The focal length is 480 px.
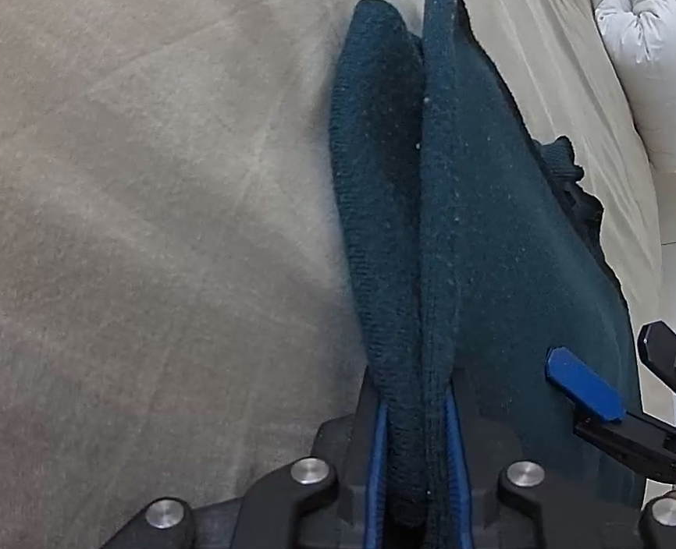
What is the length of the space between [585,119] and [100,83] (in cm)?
57.3

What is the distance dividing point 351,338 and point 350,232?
0.029 metres

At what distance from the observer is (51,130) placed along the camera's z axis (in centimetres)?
7.2

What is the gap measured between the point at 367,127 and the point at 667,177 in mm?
2354

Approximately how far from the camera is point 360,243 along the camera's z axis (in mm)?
129

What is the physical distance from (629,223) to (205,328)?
0.758 metres

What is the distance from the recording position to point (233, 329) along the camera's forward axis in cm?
10.2

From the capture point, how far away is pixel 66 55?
74mm

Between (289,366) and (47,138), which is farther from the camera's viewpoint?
(289,366)

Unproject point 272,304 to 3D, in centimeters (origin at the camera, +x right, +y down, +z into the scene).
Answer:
(-1.5, 0.7, 11.1)

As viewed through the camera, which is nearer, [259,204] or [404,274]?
[259,204]

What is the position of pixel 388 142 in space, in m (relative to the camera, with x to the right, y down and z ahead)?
(0.015, -0.041, 0.143)

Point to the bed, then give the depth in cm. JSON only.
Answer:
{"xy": [62, 68], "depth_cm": 7.3}

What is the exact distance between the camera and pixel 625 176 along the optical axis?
2.340 ft

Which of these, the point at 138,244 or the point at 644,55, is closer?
the point at 138,244

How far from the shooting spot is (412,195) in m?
0.146

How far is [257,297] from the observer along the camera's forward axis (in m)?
0.108

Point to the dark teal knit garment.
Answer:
[460, 200]

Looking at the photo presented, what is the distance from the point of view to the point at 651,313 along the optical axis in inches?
29.66
